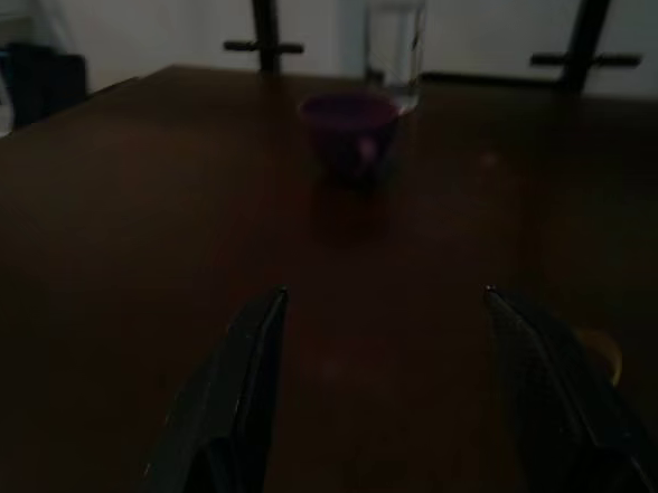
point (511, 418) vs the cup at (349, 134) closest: Point (511, 418)
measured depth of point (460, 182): 442mm
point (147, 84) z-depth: 765mm
